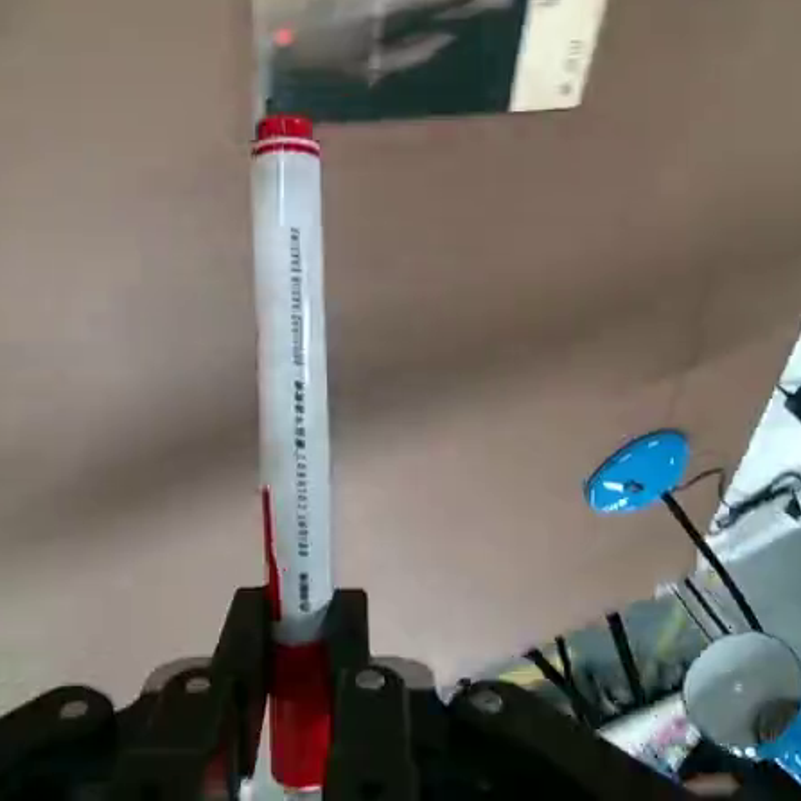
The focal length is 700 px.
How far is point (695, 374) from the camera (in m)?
0.759
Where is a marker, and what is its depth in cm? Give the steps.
Location: (288, 155)
Endpoints: (260, 453), (327, 451)
Apparent size = √((327 − 260)² + (453 − 451)²) = 67 px
Real size ≈ 1.4 cm
Distance from the camera = focal length × real size ÷ apparent size = 700 × 1.4 ÷ 67 = 14.6 cm
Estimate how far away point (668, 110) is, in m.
0.502
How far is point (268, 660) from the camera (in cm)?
13.8
